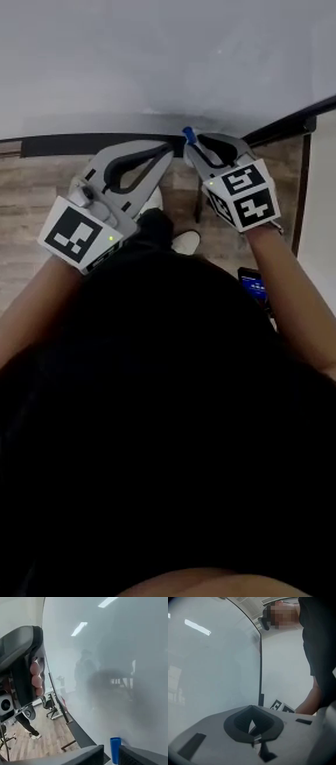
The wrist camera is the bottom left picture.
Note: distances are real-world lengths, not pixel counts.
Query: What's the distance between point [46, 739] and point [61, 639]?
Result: Around 2514 mm
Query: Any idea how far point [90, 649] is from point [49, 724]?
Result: Around 2939 mm
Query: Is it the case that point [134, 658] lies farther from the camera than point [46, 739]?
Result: No
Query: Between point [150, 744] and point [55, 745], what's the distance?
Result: Around 2245 mm
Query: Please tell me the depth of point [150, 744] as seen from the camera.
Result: Around 61 mm
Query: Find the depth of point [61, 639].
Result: Around 291 mm
